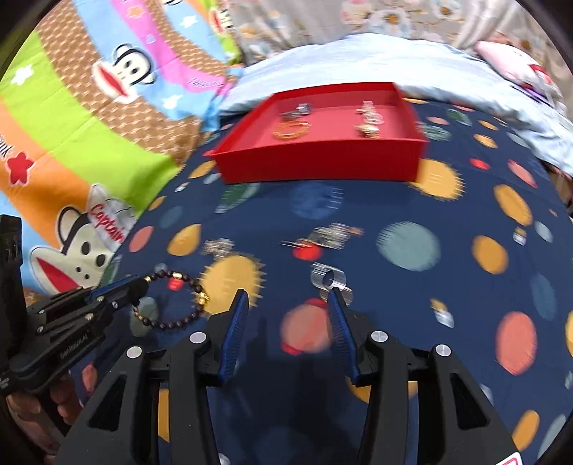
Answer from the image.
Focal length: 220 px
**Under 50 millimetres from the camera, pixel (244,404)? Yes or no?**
no

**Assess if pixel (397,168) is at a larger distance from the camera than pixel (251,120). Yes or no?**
no

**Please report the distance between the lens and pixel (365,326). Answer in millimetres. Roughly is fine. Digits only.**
88

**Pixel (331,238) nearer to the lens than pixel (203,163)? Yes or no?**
yes

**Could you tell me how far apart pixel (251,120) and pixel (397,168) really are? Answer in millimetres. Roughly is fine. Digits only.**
242

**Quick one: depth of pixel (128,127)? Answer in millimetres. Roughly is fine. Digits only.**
342

